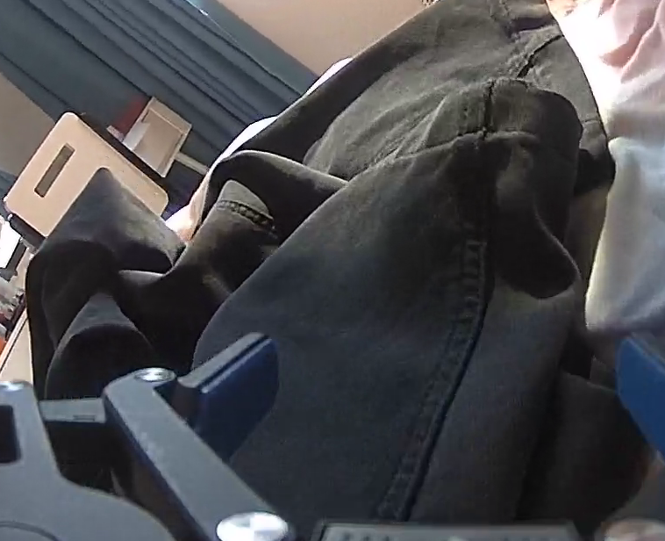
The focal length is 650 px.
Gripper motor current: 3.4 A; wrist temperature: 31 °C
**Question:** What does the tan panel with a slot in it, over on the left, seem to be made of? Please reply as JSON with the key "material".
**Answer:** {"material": "wood"}

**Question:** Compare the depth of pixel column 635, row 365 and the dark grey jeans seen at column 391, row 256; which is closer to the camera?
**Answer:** pixel column 635, row 365

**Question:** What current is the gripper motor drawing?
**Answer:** The gripper motor is drawing 3.4 A.

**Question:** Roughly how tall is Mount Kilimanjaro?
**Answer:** About 5,895 metres

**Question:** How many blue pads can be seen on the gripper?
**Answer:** Two blue pads

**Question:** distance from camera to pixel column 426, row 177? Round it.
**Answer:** 25 cm

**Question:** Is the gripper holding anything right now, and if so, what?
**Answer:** The jaws are wide open and don't seem to be gripping anything, though dark jeans are right in front of them.

